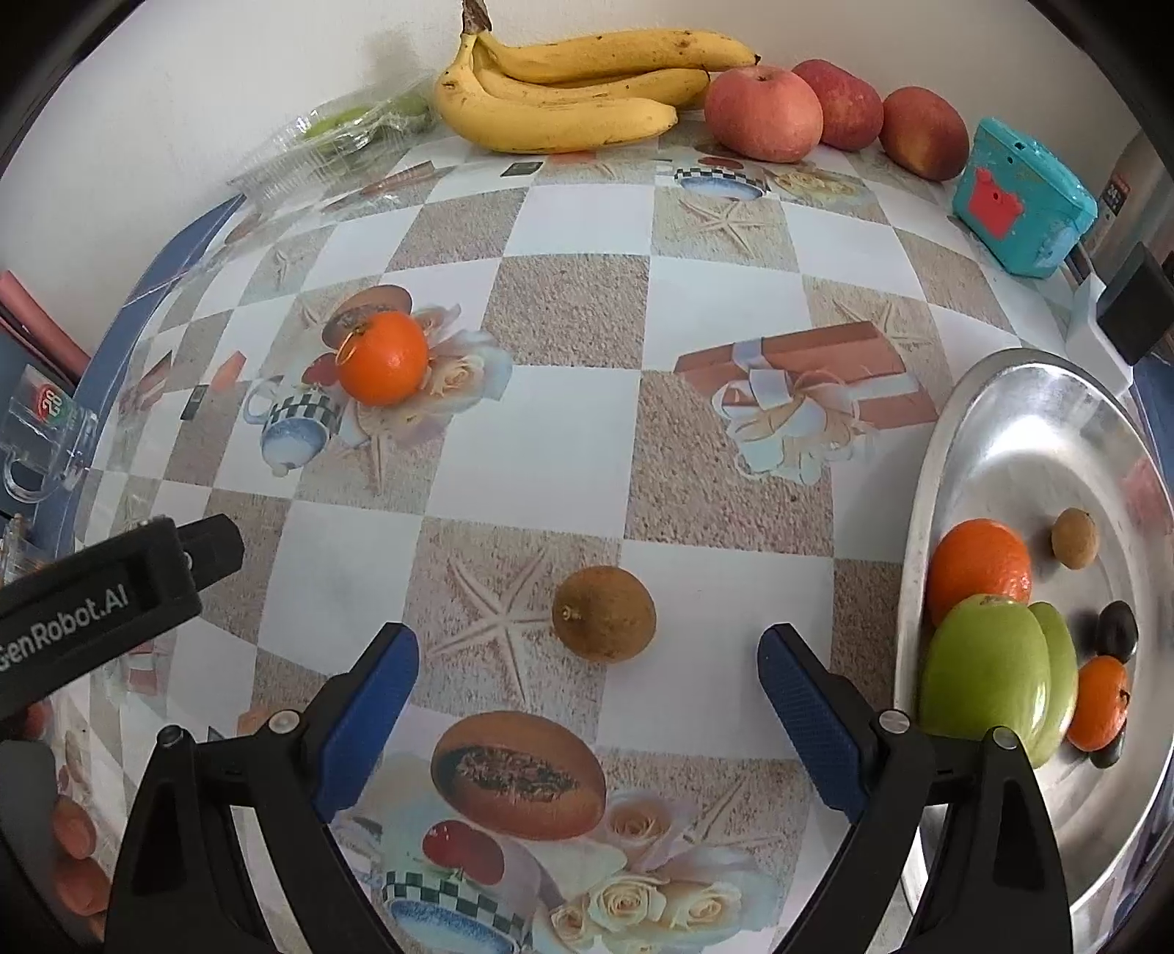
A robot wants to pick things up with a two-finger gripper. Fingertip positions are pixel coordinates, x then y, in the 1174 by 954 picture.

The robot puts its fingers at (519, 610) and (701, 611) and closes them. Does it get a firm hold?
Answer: Yes

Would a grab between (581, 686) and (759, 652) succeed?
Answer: No

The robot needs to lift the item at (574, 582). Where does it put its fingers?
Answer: [[542, 674], [670, 562]]

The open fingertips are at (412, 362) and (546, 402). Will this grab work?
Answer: No

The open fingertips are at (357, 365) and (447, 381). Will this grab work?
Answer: Yes

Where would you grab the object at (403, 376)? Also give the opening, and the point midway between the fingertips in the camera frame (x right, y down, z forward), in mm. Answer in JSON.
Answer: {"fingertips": [[317, 441], [470, 303]], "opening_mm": 82, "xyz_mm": [-75, -53, 159]}

